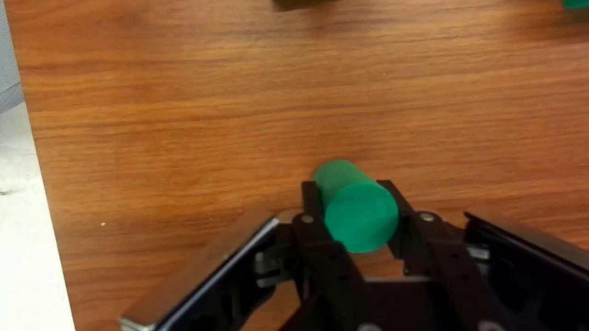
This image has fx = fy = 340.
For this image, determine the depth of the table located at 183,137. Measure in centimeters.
~20.4cm
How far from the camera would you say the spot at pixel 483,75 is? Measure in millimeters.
~190mm
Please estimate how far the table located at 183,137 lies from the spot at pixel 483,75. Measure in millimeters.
~178mm
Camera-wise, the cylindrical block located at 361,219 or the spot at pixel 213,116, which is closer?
The cylindrical block located at 361,219
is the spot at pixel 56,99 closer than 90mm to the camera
No
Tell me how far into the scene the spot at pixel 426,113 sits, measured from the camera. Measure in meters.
~0.195m
